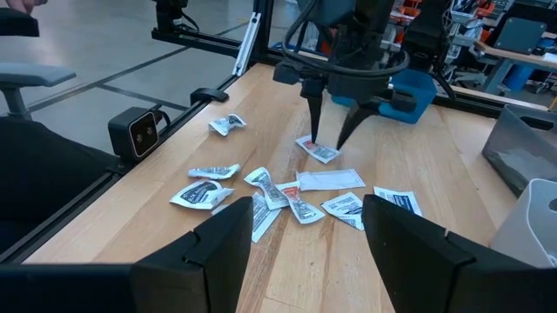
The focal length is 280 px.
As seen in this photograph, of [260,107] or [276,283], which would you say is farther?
[260,107]

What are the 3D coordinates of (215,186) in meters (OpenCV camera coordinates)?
(-0.071, 0.032, 0.306)

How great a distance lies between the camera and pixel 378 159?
410 millimetres

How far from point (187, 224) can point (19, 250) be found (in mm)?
129

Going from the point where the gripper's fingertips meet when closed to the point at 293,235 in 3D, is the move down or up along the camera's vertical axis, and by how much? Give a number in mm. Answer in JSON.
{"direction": "down", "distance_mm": 58}

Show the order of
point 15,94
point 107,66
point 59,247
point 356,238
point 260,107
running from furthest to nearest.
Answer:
1. point 107,66
2. point 15,94
3. point 260,107
4. point 356,238
5. point 59,247

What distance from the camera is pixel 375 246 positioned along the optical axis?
3.70 inches

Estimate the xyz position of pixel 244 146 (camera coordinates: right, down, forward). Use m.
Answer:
(-0.050, -0.014, 0.386)

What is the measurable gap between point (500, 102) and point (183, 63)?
8.828 feet

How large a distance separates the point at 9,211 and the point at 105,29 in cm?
356.0

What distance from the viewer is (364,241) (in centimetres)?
28.3

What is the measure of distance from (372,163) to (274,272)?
0.226 meters

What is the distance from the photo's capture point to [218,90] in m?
0.501

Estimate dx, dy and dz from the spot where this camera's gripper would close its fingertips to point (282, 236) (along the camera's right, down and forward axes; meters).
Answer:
(-0.009, 0.059, 0.164)

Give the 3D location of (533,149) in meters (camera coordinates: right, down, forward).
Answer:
(0.332, -0.009, 0.368)

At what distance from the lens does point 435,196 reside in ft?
1.180

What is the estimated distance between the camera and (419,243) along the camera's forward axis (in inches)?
2.73

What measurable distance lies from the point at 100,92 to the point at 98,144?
69.3cm

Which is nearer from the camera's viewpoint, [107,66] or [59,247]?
[59,247]

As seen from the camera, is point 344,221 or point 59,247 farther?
point 344,221

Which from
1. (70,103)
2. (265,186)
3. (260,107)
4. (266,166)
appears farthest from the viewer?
(70,103)

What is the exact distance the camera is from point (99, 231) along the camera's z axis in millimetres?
247

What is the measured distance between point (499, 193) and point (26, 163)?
0.776 meters

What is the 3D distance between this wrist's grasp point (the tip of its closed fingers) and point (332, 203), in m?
0.219

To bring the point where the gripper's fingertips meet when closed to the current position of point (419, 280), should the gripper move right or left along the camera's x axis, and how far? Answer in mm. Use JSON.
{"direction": "right", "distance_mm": 24}

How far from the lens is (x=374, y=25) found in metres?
0.320

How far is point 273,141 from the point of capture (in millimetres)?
408
